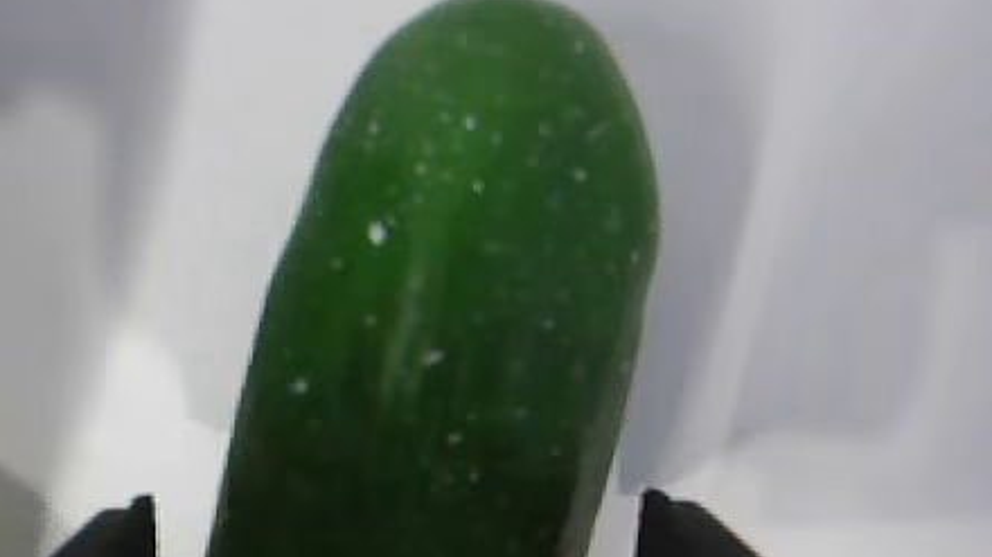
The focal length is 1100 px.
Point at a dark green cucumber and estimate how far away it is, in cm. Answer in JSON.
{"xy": [422, 449], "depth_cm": 10.4}
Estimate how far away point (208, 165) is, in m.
0.15
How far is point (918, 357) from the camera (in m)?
0.14
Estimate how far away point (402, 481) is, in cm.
10.5
